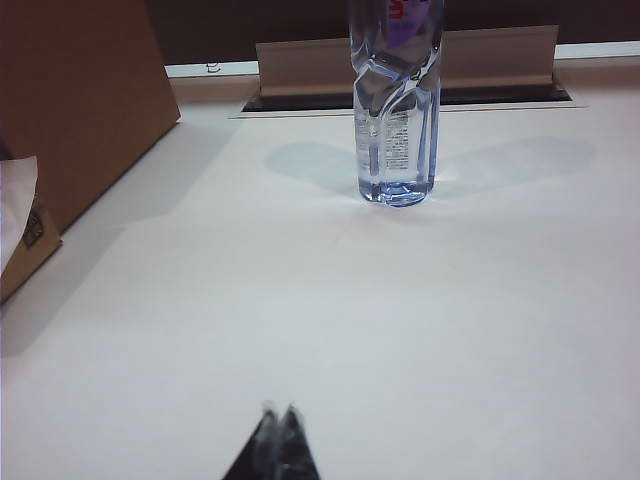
You're trying to reach the bottle near (396, 100). Move left or right?
Answer:
For the bottle near (396, 100), it's right.
Distance from the jaw tips to the bottle near (396, 100) along the approach axis?
Answer:
About 0.254 m, forward only.
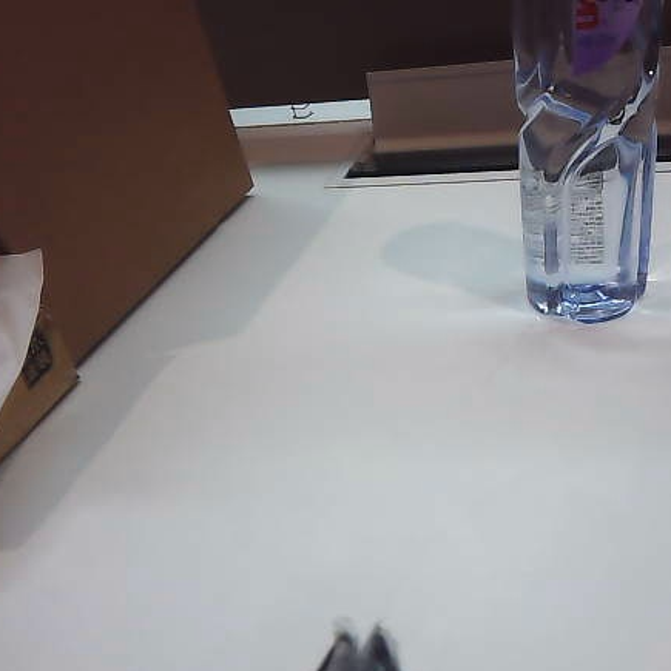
You're trying to reach the bottle near (583, 170). Move left or right?
Answer:
For the bottle near (583, 170), it's right.
Distance from the jaw tips to the bottle near (583, 170) along the approach axis?
Answer:
About 0.251 m, forward only.
